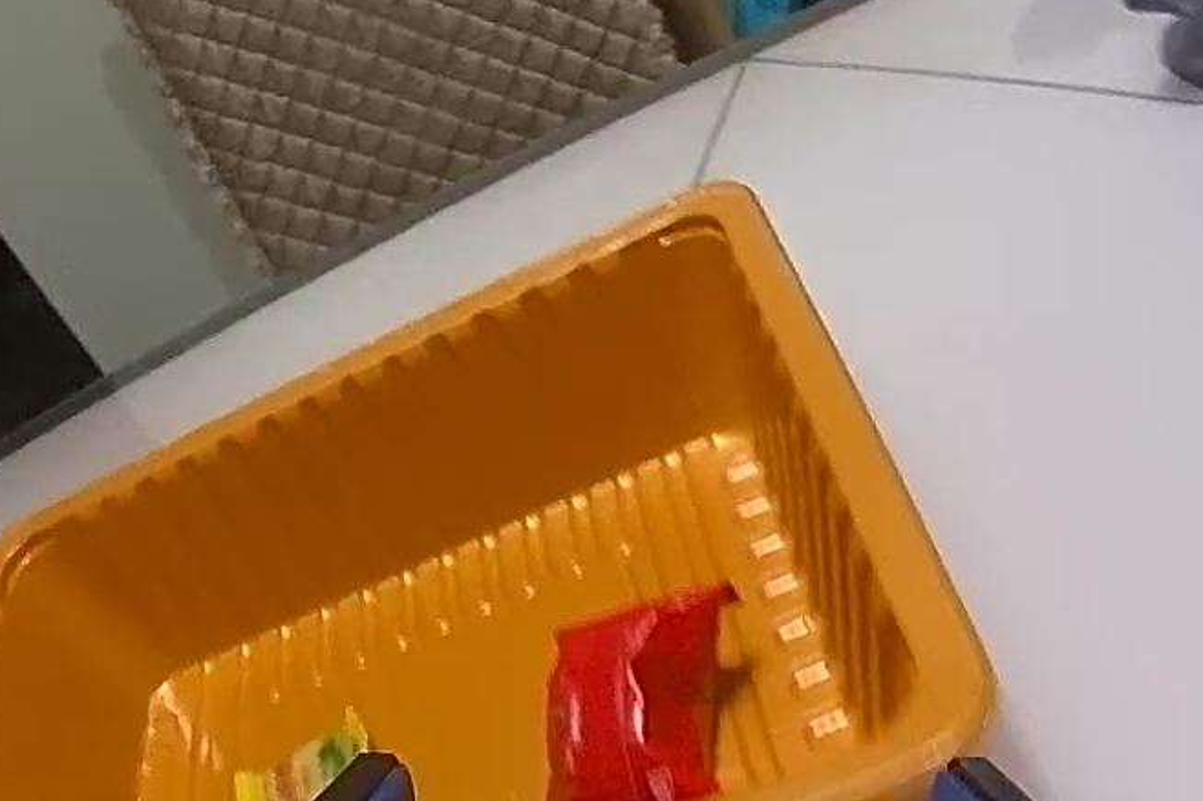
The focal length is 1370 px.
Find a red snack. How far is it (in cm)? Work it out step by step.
Position in the image: (629, 714)
Edges: (548, 709), (712, 725)
Size in the image = sqrt((712 - 548)^2 + (725 - 709)^2) = 165 px
Actual size ≈ 3.9 cm
Distance = focal length * actual size / size in the image = 1370 * 3.9 / 165 = 32.4 cm
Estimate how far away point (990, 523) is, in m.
0.353
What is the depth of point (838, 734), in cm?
31.6
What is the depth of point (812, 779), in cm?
23.5
